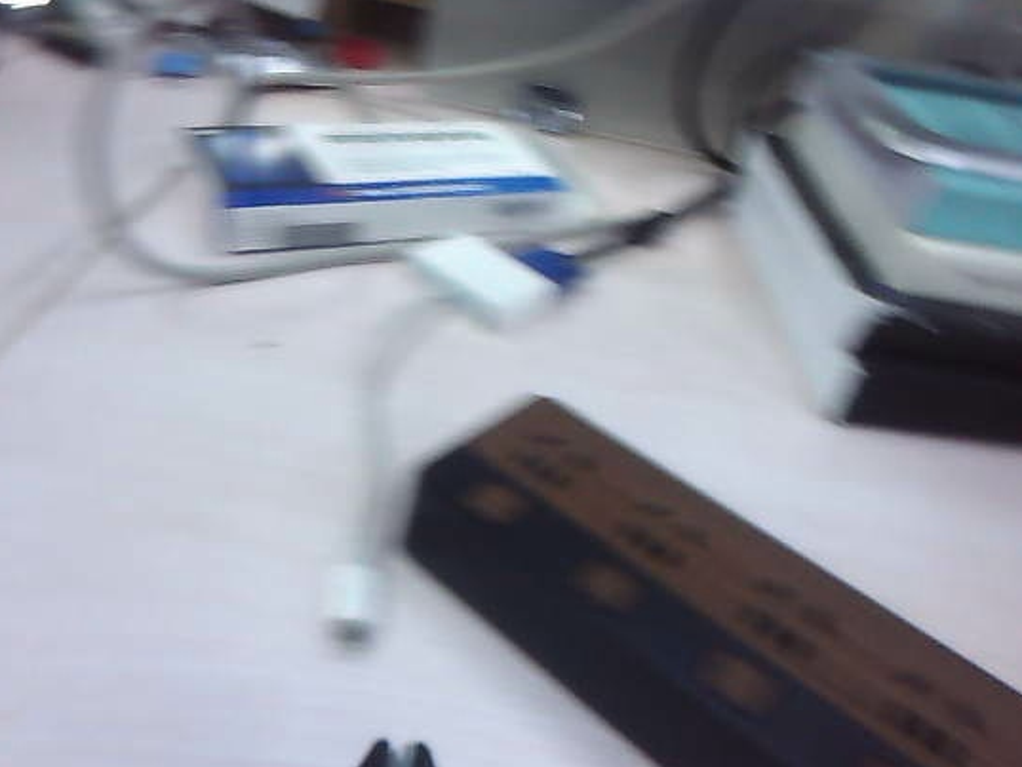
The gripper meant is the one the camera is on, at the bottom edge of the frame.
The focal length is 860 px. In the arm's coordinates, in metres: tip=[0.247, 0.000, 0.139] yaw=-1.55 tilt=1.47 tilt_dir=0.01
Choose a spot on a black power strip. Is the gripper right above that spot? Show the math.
Black power strip: at (756, 682)
Spot straight below the gripper: below the picture
Error right in the picture ≈ 0.089 m
Error up in the picture ≈ 0.088 m
Picture right, in the arm's axes = (cos(yaw), sin(yaw)) = (cos(-1.55), sin(-1.55)) = (0.021, -1.000)
Picture up, in the arm's axes = (-sin(yaw), cos(yaw)) = (1.000, 0.021)
Move = error right * picture right + error up * picture up = 0.089 * (0.021, -1.000) + 0.088 * (1.000, 0.021) = (0.090, -0.087) m
Goal = tip + move = (0.247, 0.000) + (0.090, -0.087) = (0.337, -0.087) m
Distance to move = sqrt(0.090^2 + (-0.087)^2) = 0.125 m
Lined up (within 0.02 m)? 0.125 >= 0.02, so no
